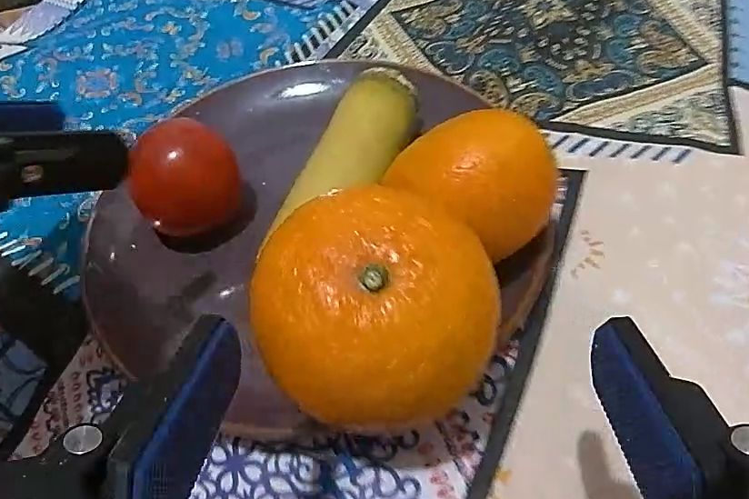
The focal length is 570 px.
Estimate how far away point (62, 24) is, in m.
0.387
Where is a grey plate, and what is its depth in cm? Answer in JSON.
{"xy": [144, 291], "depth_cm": 20.8}
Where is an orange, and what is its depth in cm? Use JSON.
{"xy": [371, 295], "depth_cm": 12.7}
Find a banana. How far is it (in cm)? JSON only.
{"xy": [371, 123], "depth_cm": 22.7}
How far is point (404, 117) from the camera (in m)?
0.235
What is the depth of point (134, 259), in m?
0.219
